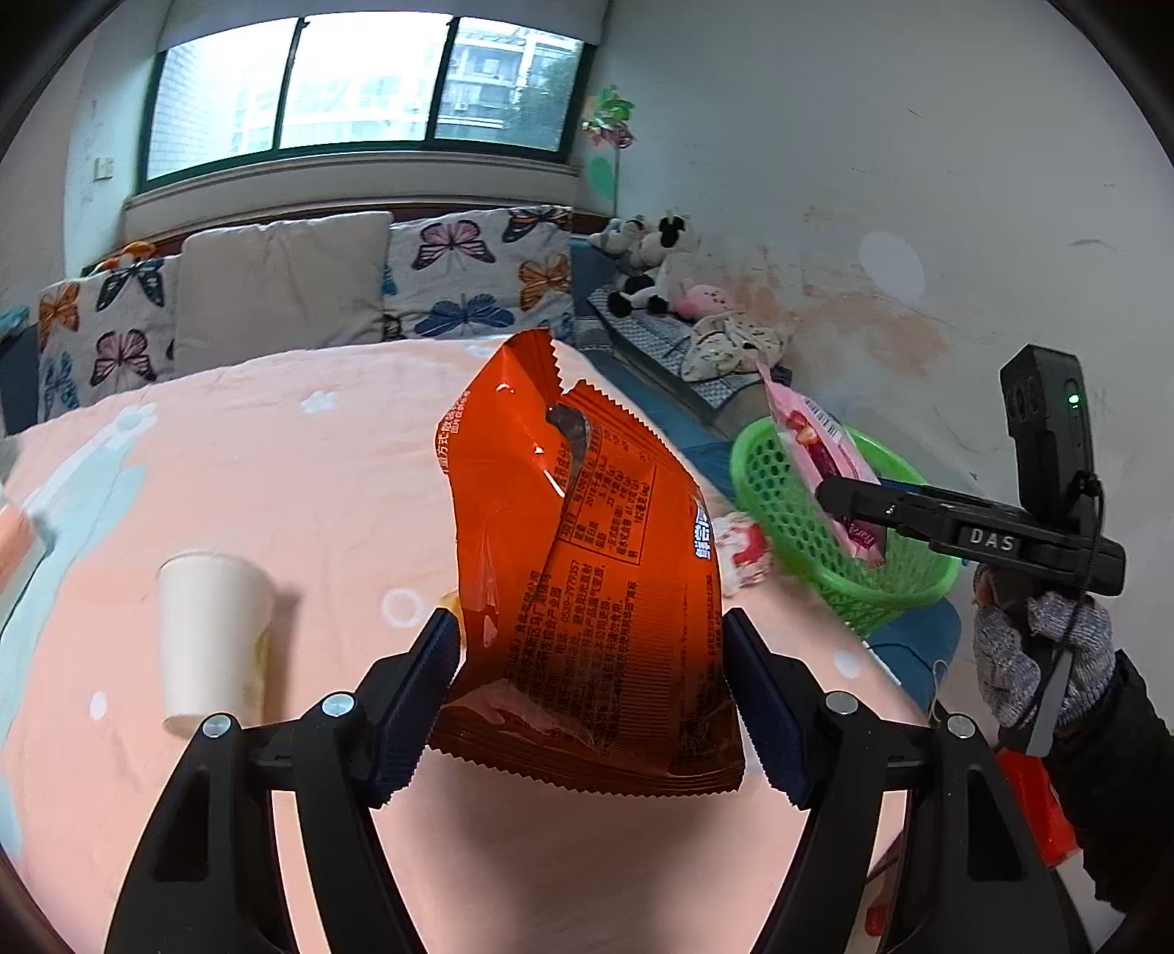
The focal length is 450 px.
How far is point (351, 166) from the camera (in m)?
1.25
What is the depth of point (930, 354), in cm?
76.3
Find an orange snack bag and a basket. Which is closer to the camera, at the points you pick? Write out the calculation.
Orange snack bag: at (588, 580), depth ≈ 10.3 cm
Basket: at (793, 500), depth ≈ 53.6 cm
Comparison: 10.3 < 53.6
Closer: orange snack bag
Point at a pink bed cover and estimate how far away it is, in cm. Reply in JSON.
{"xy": [294, 470], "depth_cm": 31.4}
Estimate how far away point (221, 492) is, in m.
0.28
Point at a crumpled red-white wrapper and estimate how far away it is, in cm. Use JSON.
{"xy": [745, 547], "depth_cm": 28.5}
